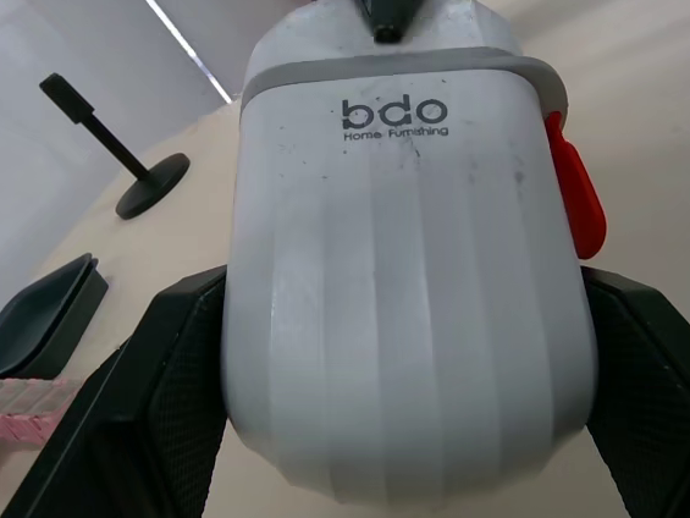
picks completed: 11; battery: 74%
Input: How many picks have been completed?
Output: 11 picks
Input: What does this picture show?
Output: A white, ribbed container with a red latch is held between two black gripper jaws above a pale surface, with a few dark items and something pink off to the left.
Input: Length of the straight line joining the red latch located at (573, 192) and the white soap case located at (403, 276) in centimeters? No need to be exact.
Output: 5 centimetres
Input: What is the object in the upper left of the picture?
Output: A black stand with a round base
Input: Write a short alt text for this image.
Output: A gripper holds a white ribbed container above a pale tabletop.
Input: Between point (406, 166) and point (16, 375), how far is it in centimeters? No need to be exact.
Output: 33 centimetres
